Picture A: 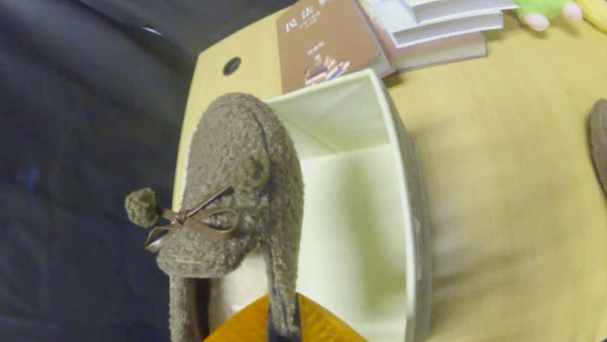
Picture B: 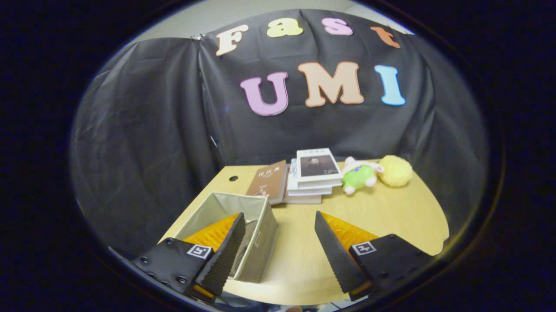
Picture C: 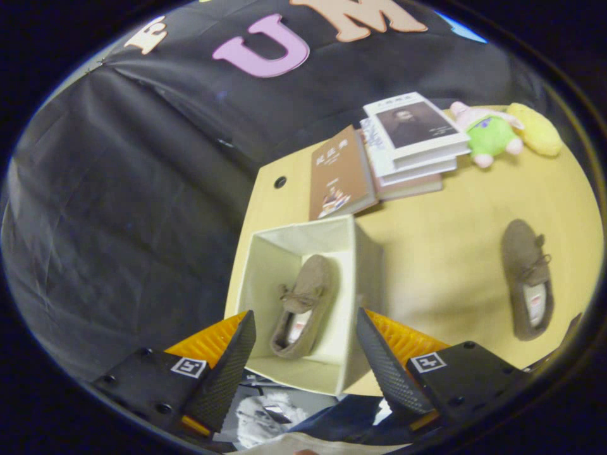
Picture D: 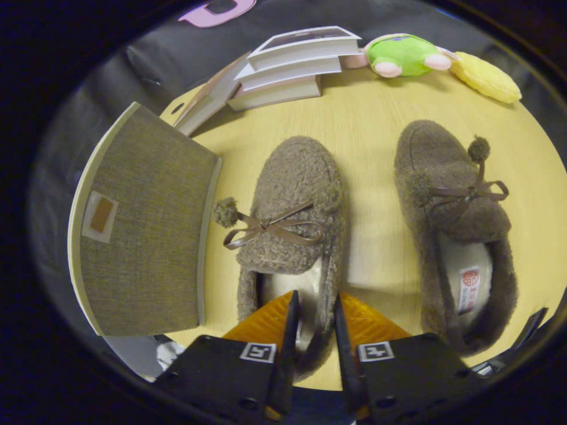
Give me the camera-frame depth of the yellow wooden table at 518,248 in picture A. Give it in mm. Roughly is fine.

215 mm

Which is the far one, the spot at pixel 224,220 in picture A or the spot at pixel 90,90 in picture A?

the spot at pixel 90,90 in picture A

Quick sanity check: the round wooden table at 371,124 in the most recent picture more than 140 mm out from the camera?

yes

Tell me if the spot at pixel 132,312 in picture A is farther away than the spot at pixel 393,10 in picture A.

yes

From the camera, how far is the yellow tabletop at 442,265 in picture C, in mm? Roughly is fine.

299 mm

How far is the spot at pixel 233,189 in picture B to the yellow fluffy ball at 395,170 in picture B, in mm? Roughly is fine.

791 mm

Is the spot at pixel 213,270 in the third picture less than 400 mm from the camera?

no

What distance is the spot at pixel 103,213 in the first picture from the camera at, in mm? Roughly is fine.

548 mm

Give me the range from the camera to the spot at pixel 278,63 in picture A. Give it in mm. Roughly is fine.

511 mm

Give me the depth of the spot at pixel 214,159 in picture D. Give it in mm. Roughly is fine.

268 mm

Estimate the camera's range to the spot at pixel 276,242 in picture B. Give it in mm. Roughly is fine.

376 mm

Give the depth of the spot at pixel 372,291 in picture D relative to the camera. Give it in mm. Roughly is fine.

149 mm

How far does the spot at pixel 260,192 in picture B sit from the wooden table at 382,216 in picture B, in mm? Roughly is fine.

483 mm

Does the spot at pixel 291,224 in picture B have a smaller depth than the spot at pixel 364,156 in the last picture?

no

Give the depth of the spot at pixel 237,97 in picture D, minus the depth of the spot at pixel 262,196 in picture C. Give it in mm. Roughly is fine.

-474 mm

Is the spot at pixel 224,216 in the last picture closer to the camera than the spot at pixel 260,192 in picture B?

yes

